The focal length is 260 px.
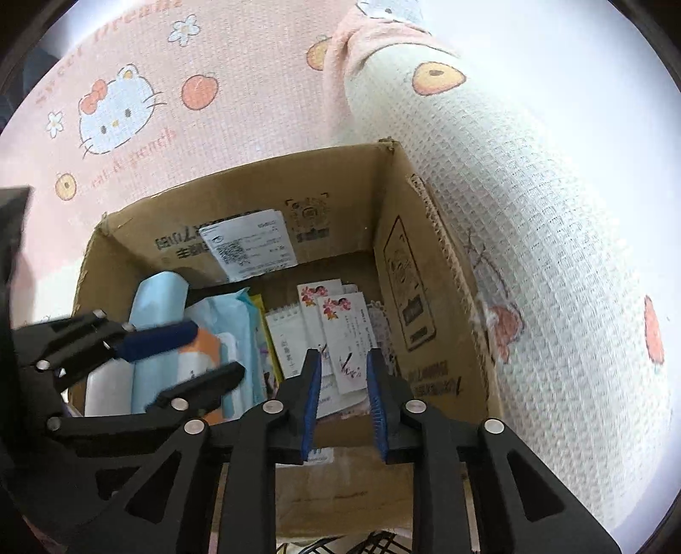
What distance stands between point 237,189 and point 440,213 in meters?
0.160

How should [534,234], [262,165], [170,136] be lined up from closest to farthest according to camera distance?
[534,234] < [262,165] < [170,136]

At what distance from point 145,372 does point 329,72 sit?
1.441 ft

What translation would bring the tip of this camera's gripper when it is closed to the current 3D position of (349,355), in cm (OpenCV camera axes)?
(0.7, 3.9, 15.4)

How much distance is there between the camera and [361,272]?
31.3 cm

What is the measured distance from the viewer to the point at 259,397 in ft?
0.789

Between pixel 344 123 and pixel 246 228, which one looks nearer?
pixel 246 228

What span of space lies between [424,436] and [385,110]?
30.6cm

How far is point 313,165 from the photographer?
0.195m

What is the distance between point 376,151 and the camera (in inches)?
7.72

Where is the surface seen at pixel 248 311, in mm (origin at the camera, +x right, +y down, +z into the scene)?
(-100, 25, 265)

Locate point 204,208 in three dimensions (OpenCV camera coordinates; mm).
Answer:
(-121, -69, 199)

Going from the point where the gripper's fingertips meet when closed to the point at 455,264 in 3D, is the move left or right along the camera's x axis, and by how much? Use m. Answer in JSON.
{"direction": "right", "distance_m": 0.067}

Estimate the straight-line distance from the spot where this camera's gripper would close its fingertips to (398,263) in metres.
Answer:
0.124

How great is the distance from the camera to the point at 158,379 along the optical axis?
173 millimetres

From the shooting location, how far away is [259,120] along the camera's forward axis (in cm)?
34.5

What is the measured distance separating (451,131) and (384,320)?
214mm

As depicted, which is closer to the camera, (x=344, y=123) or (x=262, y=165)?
(x=262, y=165)

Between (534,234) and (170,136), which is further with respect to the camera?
(170,136)

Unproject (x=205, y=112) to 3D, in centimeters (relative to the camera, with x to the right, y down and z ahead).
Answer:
(-22.1, -28.3, 31.1)

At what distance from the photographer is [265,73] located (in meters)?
0.296

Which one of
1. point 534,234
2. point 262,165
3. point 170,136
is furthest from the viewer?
point 170,136

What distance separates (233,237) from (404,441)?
0.228 m

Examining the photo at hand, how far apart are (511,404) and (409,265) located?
145mm

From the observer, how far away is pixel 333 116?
353 mm

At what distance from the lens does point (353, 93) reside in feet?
0.963

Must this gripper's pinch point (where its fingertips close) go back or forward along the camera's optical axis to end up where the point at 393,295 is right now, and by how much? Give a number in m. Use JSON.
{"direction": "forward", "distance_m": 0.120}
